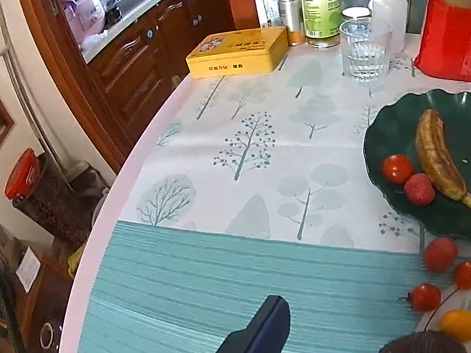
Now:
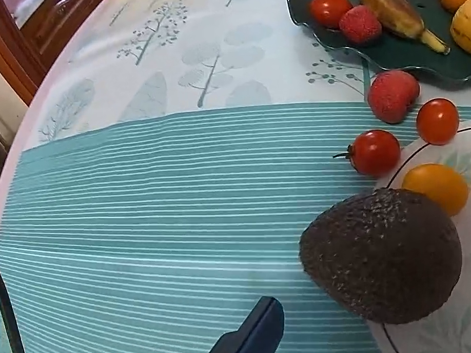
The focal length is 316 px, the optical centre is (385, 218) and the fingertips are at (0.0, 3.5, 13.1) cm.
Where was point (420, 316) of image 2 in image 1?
out of view
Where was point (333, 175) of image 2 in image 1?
[395, 308]
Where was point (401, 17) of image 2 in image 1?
[449, 186]
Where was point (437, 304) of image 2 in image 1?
out of view
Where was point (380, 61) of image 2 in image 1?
[431, 224]
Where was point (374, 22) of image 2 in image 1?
[430, 190]
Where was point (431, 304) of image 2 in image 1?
out of view
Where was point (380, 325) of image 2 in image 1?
out of view
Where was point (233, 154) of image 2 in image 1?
[325, 284]
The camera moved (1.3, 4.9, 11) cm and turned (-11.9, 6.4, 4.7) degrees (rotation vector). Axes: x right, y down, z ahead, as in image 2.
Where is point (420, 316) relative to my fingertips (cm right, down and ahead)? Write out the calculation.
Match in image 1: out of view, so can't triangulate
Depth ≈ 13.1 cm
Right of the camera = (x - centre x) · depth / focal length = (420 - 385) · 13.1 / 316 = 1.5 cm
Down from the camera = (y - centre y) · depth / focal length = (316 - 218) · 13.1 / 316 = 4.1 cm
Offset = (right, down, depth) - fingertips = (1.5, 4.1, 13.1) - (0.0, 3.5, 13.1) = (1.5, 0.6, 0.0) cm
Would the fingertips close on that exact spot? yes
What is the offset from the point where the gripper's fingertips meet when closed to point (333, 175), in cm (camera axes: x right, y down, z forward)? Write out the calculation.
Match in image 1: (395, 308)
Lens distortion: small
Corrected for the turn = (395, 308) rotated by (11.9, -6.4, -4.7) degrees = (364, 241)
Shift in y = 241 - 175 = 66 px
Pixels from centre = 241 - 218 = 23 px
Depth = (focal length · move down - pixels from centre · move ahead) / shift = (316 · 4.9 - 23 · 11) / 66 = (1548.4 - 253) / 66 = 1295.4 / 66 = 19.6 cm
Right of the camera = (x - centre x) · depth / focal length = (333 - 385) · 19.6 / 316 = -3.2 cm
Down from the camera = (y - centre y) · depth / focal length = (175 - 218) · 19.6 / 316 = -2.7 cm
Offset = (right, down, depth) - fingertips = (-3.2, -2.7, 19.6) - (0.0, 3.5, 13.1) = (-3.2, -6.2, 6.5) cm
Would the fingertips close on that exact spot? no
